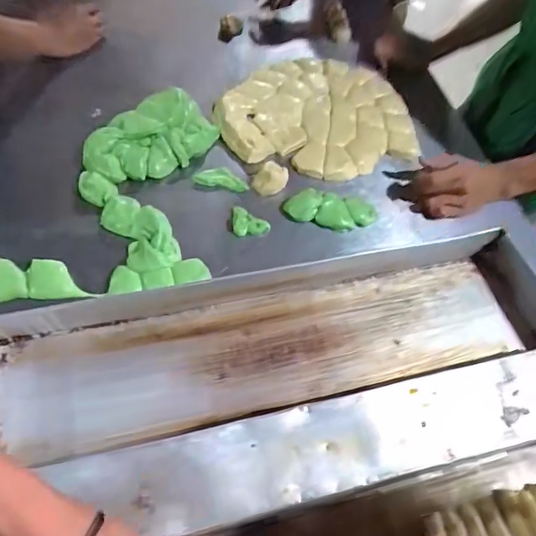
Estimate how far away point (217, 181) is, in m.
0.721
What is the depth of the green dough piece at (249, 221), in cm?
69.8
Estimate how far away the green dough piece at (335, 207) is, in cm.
71.0
